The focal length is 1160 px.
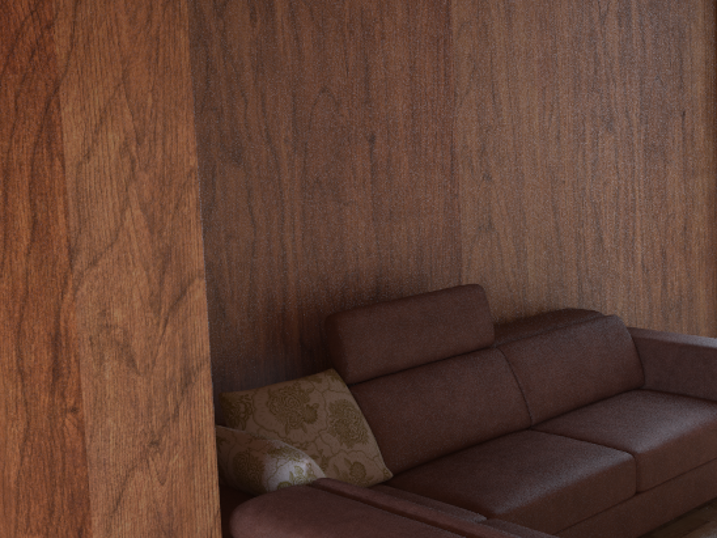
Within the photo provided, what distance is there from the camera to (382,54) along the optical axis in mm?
3680

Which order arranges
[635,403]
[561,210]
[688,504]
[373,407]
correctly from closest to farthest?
[373,407] < [688,504] < [635,403] < [561,210]

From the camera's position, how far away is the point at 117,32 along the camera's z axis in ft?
7.03

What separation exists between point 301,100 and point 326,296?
1.99 ft

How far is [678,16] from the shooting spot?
15.6ft

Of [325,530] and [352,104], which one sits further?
[352,104]

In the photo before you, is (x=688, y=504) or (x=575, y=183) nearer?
(x=688, y=504)

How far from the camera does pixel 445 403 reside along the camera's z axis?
3496mm

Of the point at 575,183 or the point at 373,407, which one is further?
the point at 575,183

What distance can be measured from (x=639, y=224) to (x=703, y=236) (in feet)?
1.59

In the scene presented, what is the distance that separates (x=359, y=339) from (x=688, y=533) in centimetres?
119

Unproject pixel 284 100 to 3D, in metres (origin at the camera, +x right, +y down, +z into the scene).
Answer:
(-0.22, -0.50, 3.44)

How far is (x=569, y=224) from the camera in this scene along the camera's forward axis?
4364 mm

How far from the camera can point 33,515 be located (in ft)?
6.95

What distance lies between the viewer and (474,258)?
4.03 meters

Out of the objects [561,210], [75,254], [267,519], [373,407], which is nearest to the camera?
[75,254]

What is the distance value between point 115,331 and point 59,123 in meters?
0.40

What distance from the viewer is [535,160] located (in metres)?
4.21

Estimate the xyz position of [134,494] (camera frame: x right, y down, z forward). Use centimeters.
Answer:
(-42, 42, 225)

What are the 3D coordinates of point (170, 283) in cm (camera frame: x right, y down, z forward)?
(-36, 3, 226)

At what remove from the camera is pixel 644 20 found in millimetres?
4586

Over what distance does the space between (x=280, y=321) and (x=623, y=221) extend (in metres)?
1.72

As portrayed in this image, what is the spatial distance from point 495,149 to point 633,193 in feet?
2.80
